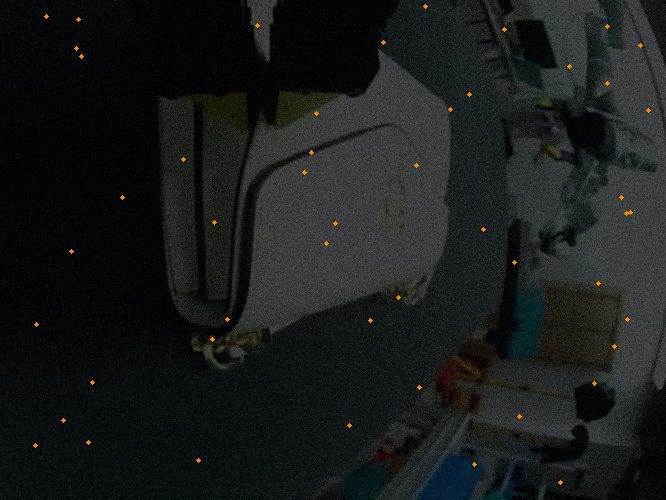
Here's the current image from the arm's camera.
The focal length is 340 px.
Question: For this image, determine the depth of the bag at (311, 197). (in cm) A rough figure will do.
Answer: 13

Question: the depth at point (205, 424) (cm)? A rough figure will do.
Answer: 16

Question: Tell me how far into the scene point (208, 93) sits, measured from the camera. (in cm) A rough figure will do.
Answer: 8

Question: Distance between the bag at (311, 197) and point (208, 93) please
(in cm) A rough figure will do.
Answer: 6

